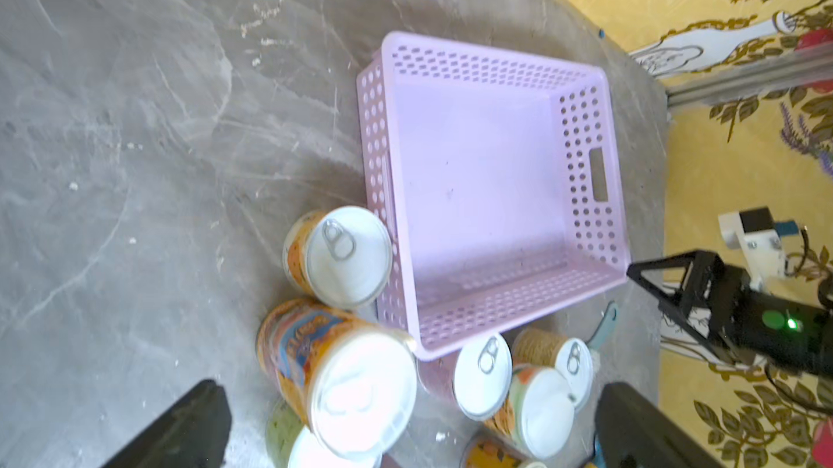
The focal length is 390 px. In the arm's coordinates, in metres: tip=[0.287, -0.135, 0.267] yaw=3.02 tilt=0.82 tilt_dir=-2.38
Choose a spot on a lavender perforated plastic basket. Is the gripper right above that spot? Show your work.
Lavender perforated plastic basket: pixel (486, 126)
Spot straight below the gripper: (222, 287)
Gap right in the image ≈ 0.294 m
Gap up in the image ≈ 0.167 m
Image right, in the arm's axes = (cos(yaw), sin(yaw)) = (cos(3.02), sin(3.02)) = (-0.993, 0.121)
Image up, in the arm's axes = (-sin(yaw), cos(yaw)) = (-0.121, -0.993)
Move = gap right × image right + gap up × image up = 0.294 × (-0.993, 0.121) + 0.167 × (-0.121, -0.993) = (-0.312, -0.130) m
Goal = tip + move = (0.287, -0.135) + (-0.312, -0.130) = (-0.025, -0.265) m
Length of the move = √((-0.312)² + (-0.130)²) = 0.338 m
Lined up (within 0.02 m)? 0.338 ≥ 0.02, so no
